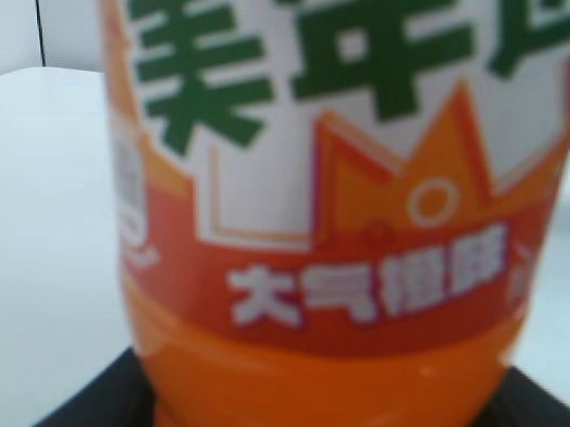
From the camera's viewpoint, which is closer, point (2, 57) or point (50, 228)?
point (50, 228)

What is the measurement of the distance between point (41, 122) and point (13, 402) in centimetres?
30.4

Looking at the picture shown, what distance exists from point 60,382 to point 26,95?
14.88 inches

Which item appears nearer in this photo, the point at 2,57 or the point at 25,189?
the point at 25,189

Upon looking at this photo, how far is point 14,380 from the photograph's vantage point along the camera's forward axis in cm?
20.7

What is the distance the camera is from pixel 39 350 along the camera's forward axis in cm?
22.2

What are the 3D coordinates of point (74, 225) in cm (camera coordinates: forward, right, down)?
(30.9, -12.0, 0.7)

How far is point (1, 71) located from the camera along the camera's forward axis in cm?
58.0

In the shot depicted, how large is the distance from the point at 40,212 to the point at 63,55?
0.360 meters

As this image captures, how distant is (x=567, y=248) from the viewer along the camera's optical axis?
0.305 metres

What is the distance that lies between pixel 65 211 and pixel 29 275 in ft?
0.212

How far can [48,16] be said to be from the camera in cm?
59.2

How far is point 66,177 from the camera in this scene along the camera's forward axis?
0.360m

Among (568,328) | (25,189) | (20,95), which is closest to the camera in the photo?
(568,328)

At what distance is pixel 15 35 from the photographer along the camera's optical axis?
581mm

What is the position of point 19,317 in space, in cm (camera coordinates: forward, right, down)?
(23.8, -11.5, 4.5)

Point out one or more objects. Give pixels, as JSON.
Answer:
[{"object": "label", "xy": [358, 143]}]

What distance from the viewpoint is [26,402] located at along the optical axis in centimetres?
19.9
